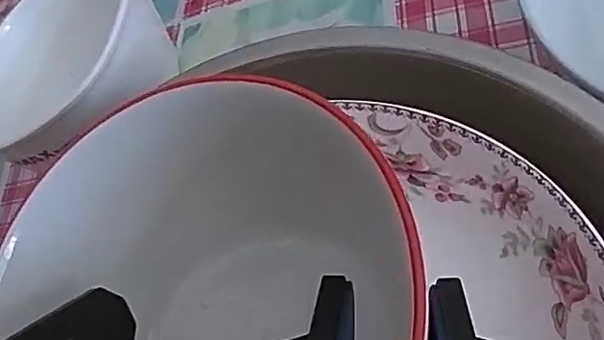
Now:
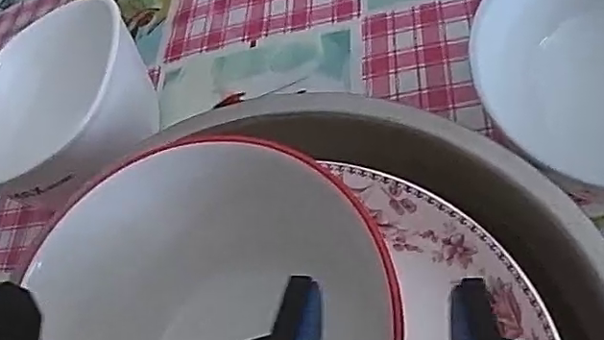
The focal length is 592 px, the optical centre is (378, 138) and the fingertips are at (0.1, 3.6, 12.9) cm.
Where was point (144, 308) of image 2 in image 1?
[149, 276]
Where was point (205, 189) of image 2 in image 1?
[204, 140]
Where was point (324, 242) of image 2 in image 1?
[346, 202]
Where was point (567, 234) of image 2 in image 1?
out of view
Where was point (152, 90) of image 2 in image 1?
[171, 46]
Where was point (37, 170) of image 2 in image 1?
[42, 131]
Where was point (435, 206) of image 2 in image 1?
[483, 147]
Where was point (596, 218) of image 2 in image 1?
out of view
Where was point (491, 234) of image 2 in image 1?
[550, 177]
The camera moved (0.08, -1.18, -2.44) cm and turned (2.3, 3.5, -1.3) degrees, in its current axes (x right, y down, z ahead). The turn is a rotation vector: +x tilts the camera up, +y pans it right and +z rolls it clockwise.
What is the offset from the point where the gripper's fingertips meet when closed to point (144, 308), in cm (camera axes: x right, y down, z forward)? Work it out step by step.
In image 1: (149, 276)
Lens distortion: too large to triangulate
Estimated depth ≈ 18.1 cm
Right of the camera ≈ -7.8 cm
Down from the camera ≈ 5.7 cm
From the fingertips = (right, down, depth) - fingertips = (-7.8, 5.7, 18.1) - (0.1, 3.6, 12.9) = (-7.9, 2.1, 5.2) cm
Between the fingers? no
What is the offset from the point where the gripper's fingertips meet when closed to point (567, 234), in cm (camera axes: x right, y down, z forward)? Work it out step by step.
In image 1: out of view, so can't triangulate
Estimated depth ≈ 16.2 cm
Right of the camera ≈ 5.4 cm
Down from the camera ≈ 2.7 cm
From the fingertips = (right, down, depth) - fingertips = (5.4, 2.7, 16.2) - (0.1, 3.6, 12.9) = (5.3, -0.9, 3.3) cm
Between the fingers? no
